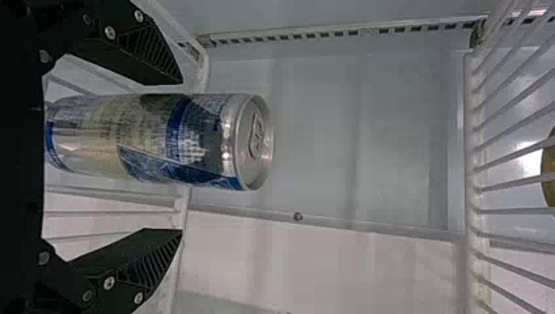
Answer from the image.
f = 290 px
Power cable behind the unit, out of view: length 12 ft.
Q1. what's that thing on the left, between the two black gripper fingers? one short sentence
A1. It's a drink can lying on its side in the image.

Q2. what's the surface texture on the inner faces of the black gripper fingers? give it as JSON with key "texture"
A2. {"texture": "ridged"}

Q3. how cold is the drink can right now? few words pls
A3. Can't tell from a photo.

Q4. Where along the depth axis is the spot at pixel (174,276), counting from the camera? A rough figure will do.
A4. 299 mm

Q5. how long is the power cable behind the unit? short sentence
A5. The power cable is 12 ft long.

